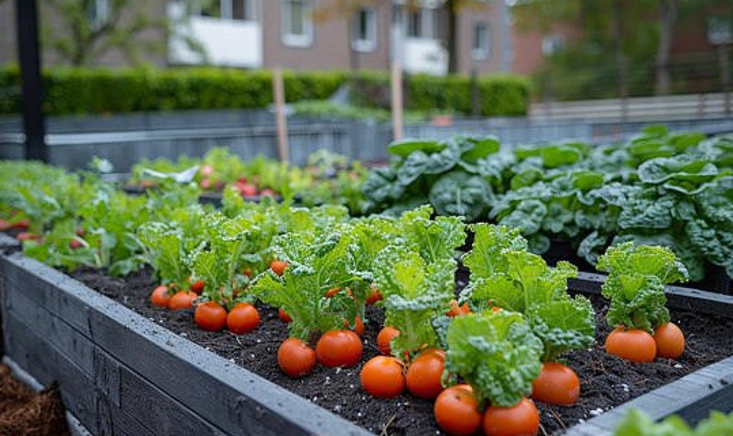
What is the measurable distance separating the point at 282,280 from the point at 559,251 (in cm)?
170

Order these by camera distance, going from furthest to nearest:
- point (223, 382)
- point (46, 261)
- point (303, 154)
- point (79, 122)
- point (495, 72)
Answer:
point (495, 72) → point (79, 122) → point (303, 154) → point (46, 261) → point (223, 382)

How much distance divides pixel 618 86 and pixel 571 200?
77.3 ft

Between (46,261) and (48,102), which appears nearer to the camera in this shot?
(46,261)

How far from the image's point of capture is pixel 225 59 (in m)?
24.9

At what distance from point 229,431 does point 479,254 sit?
3.14 ft

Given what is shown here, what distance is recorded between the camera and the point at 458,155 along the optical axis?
3969 millimetres

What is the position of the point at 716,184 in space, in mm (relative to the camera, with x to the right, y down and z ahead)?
(1483, -144, 3186)

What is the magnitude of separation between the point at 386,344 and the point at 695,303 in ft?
4.04

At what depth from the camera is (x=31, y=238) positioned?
14.8ft

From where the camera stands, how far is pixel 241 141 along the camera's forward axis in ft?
30.0

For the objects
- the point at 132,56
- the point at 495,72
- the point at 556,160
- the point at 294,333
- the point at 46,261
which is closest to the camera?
the point at 294,333

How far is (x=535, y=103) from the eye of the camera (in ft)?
87.9

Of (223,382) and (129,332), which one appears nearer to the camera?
(223,382)

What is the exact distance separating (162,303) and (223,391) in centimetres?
125

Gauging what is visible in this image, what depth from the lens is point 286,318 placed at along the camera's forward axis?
9.17 feet

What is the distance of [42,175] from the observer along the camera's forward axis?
215 inches

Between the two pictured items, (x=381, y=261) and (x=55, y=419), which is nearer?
(x=381, y=261)

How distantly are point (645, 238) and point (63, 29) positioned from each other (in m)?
16.8

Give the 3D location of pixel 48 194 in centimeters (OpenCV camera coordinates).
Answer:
(-187, -14, 434)

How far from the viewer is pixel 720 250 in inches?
120

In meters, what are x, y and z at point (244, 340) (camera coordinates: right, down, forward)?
(-0.43, 0.43, 2.63)

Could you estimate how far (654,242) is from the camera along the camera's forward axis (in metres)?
3.15
